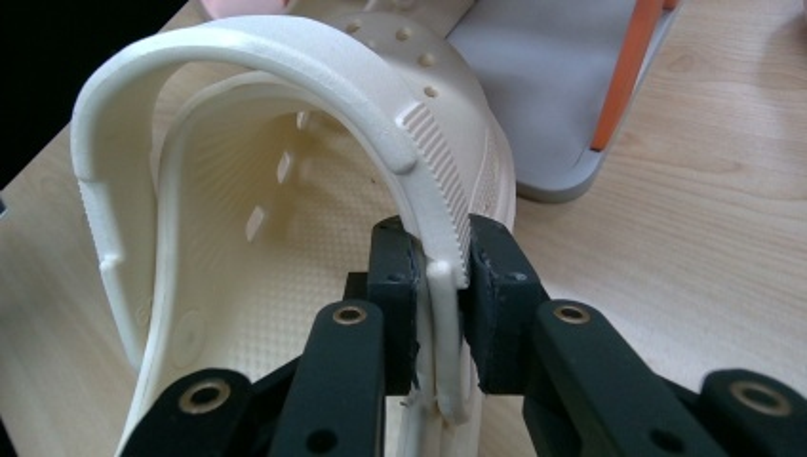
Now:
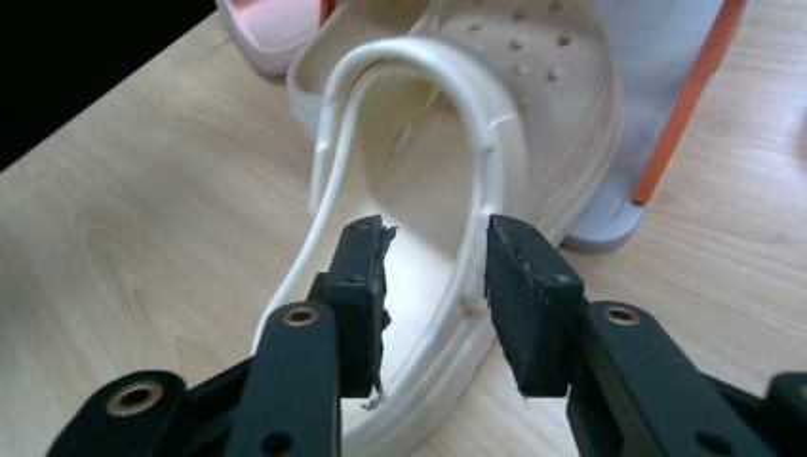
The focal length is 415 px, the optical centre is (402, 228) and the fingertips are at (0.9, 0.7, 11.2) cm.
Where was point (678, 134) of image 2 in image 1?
[634, 74]
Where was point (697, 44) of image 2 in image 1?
out of view
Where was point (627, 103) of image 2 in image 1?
[584, 55]
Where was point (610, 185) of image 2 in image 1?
[570, 134]
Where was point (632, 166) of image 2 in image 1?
[592, 114]
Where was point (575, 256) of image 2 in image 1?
[542, 205]
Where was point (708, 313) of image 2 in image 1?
[667, 245]
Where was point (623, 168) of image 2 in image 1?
[582, 117]
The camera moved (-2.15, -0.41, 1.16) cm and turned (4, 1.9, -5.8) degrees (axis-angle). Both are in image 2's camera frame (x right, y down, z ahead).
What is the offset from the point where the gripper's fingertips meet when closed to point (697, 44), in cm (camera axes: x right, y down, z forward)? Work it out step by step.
Same point in image 1: out of view, so can't triangulate
Depth by eye ≈ 25.9 cm
Right of the camera ≈ 18.6 cm
Down from the camera ≈ -11.6 cm
Offset = (right, down, depth) - fingertips = (18.6, -11.6, 25.9) - (0.9, 0.7, 11.2) = (17.7, -12.3, 14.7) cm
Between the fingers? no
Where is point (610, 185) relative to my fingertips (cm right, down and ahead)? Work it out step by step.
Same point in image 1: (570, 134)
Lens distortion: small
Without the rotation = (570, 134) rotated by (-4, -1.9, 5.8) degrees = (559, 181)
Disparity in x = 559 - 610 = -51 px
Pixels from centre = 559 - 402 = 157 px
Depth = (focal length · move right - pixels from centre · move ahead) / disparity = (415 · (-2.15) - 157 · 1.16) / (-51) = (-892.25 - 182.12) / (-51) = -1074.37 / (-51) = 21.1 cm
Right of the camera = (x - centre x) · depth / focal length = (610 - 402) · 21.1 / 415 = 10.6 cm
Down from the camera = (y - centre y) · depth / focal length = (185 - 228) · 21.1 / 415 = -2.2 cm
Offset = (right, down, depth) - fingertips = (10.6, -2.2, 21.1) - (0.9, 0.7, 11.2) = (9.7, -2.9, 9.9) cm
Between the fingers? no
